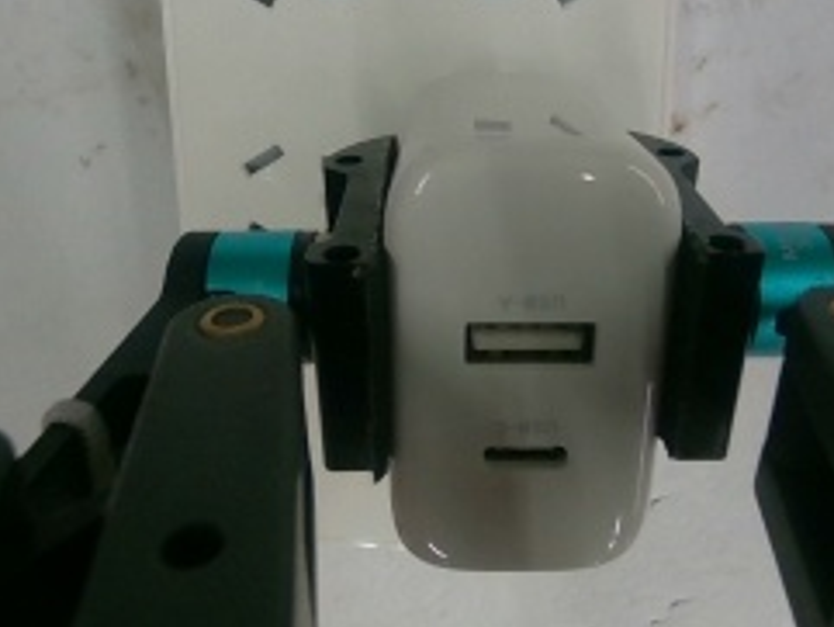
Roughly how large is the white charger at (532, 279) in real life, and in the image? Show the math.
Real size ≈ 6.4 cm
Endpoints: (532, 81), (532, 569)
Size in pixels = 569 − 81 = 488 px
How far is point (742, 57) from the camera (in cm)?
15.1
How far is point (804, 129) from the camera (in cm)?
15.4
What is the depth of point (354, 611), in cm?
18.7
